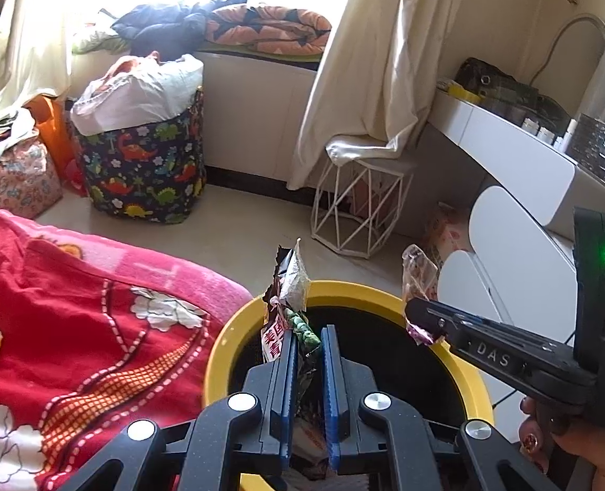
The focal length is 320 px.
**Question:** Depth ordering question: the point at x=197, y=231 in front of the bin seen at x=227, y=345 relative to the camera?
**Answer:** no

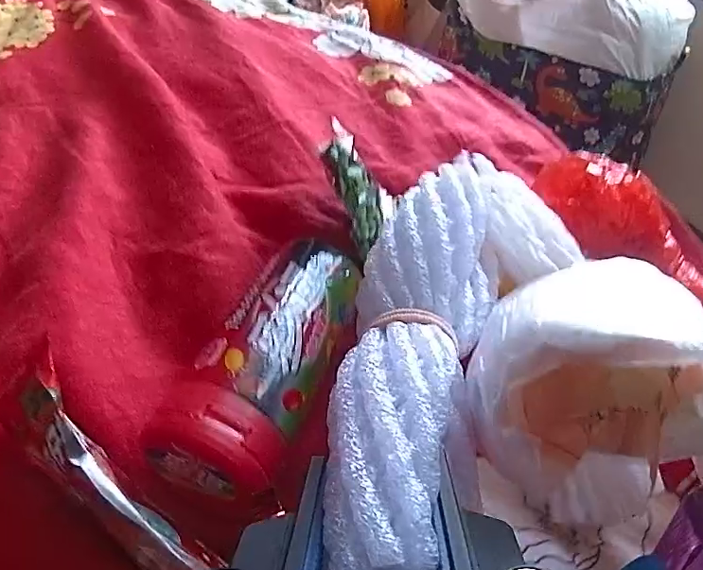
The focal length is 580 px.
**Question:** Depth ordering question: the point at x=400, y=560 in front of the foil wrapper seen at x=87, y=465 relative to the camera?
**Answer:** yes

